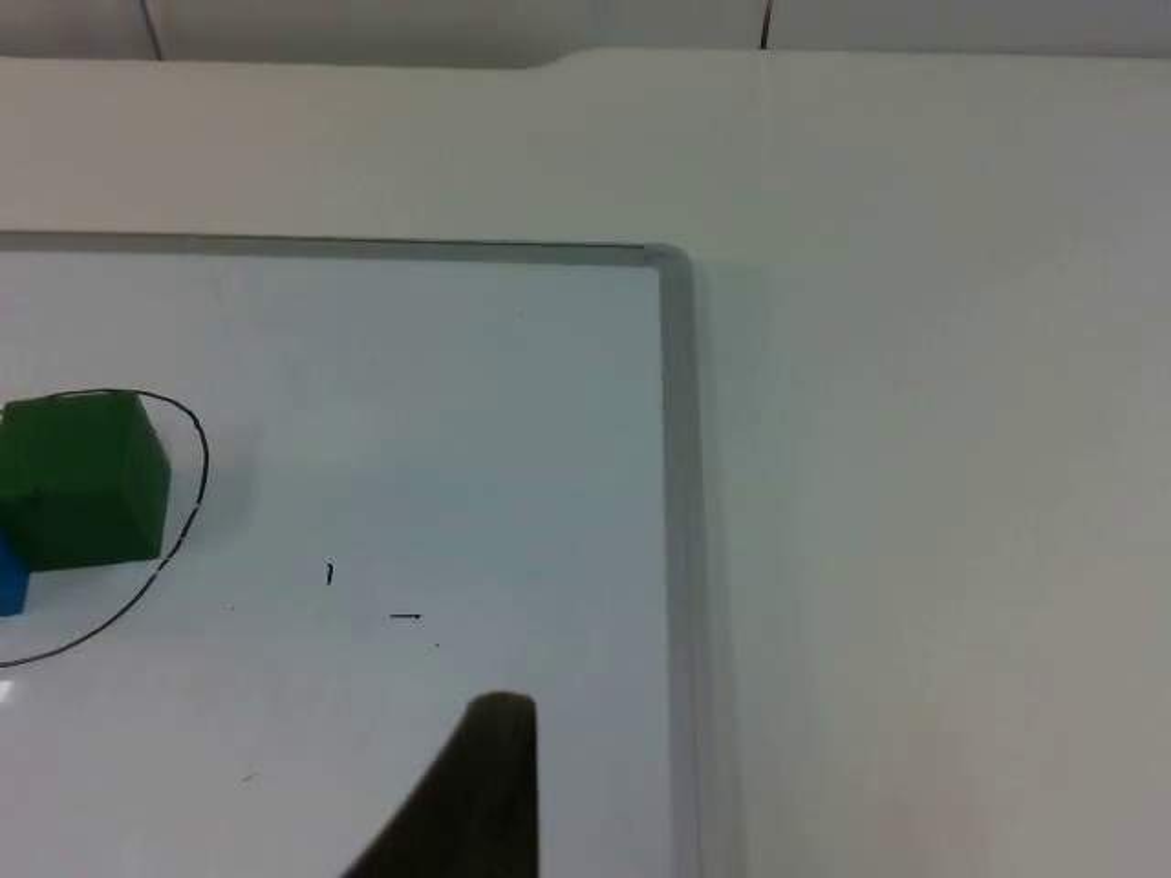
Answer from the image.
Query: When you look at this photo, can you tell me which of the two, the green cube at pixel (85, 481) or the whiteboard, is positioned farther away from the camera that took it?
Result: the whiteboard
